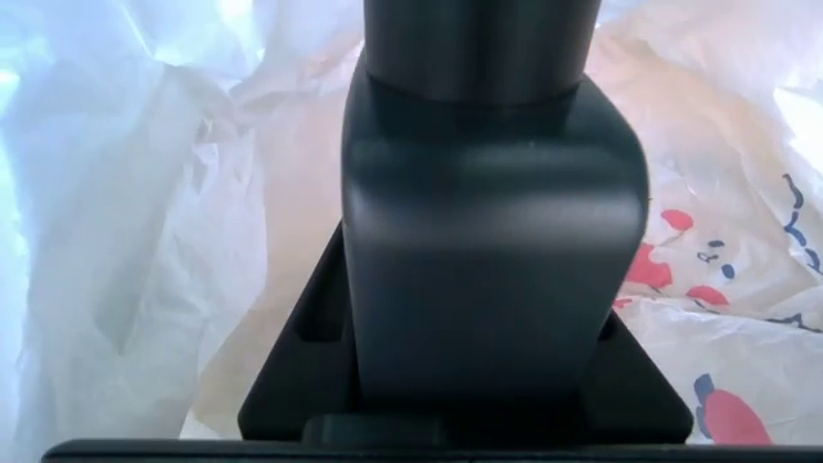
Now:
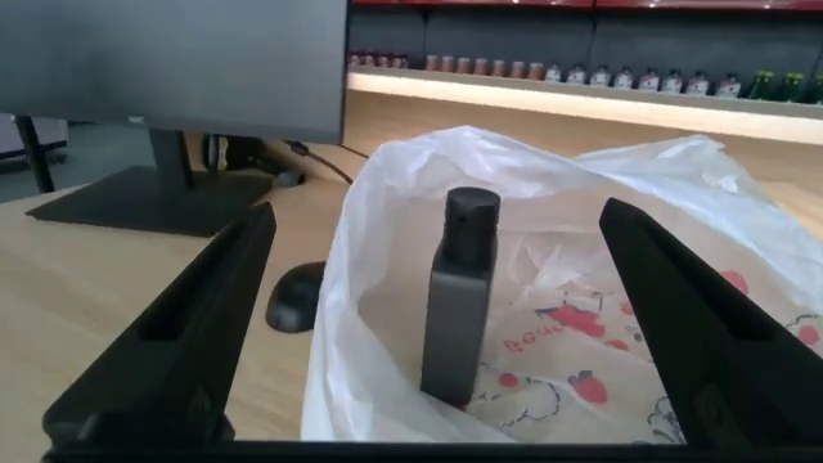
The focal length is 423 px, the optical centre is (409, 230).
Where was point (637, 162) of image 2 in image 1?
out of view
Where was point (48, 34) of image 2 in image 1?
out of view
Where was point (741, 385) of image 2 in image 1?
on the gripper
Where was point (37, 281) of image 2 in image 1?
out of view
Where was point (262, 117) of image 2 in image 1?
out of view
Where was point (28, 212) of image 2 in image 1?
out of view
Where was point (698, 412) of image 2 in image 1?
on the gripper
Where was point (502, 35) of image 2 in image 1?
out of view
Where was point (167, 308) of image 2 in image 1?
on the gripper
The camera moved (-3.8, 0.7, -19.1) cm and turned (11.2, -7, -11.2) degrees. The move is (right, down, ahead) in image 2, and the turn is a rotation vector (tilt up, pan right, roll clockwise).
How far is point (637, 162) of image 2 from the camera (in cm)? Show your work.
Match in image 1: out of view, so can't triangulate
Estimated depth ≈ 31.2 cm
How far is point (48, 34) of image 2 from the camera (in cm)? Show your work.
Match in image 1: out of view, so can't triangulate
Estimated depth ≈ 50.8 cm
